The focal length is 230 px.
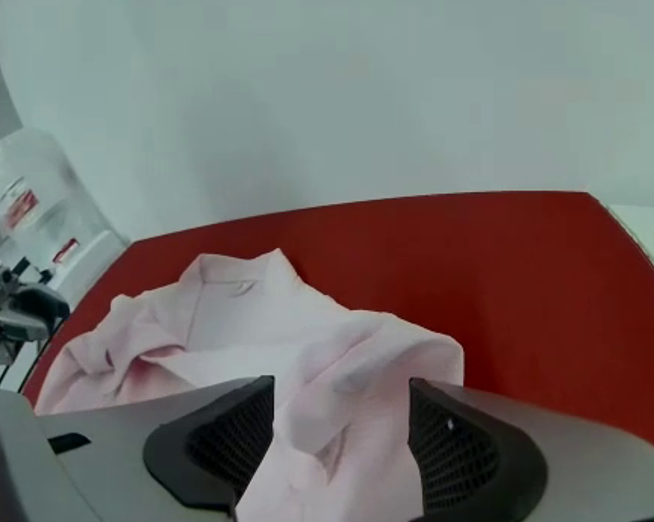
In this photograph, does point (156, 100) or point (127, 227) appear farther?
point (127, 227)

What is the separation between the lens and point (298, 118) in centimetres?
31.3

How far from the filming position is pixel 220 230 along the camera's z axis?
0.47 metres

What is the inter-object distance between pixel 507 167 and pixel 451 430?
36.5 centimetres

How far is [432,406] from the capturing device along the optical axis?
69 millimetres

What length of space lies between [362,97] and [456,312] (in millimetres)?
290

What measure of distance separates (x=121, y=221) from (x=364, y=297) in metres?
0.83

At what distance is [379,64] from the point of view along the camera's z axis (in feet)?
0.78

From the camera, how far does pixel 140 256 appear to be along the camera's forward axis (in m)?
0.53

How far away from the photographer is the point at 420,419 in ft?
0.25

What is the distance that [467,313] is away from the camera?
17.8 centimetres

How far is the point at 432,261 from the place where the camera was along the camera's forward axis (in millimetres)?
235

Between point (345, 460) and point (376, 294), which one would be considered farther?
point (376, 294)

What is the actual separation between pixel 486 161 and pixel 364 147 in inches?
7.15

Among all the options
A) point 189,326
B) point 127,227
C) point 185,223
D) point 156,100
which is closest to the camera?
point 189,326

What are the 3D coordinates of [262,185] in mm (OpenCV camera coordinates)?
(-120, -141, 408)

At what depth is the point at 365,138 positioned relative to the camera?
1.018 feet

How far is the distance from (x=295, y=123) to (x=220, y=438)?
37.2 centimetres

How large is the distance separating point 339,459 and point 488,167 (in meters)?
0.39

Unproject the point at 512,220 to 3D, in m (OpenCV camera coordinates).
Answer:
(0.236, -0.054, 0.241)

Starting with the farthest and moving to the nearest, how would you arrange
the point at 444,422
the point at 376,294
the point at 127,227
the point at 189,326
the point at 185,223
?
1. the point at 127,227
2. the point at 185,223
3. the point at 189,326
4. the point at 376,294
5. the point at 444,422

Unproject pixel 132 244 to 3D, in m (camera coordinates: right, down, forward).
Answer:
(-0.660, -0.062, 0.645)

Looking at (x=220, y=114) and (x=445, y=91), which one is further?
(x=220, y=114)
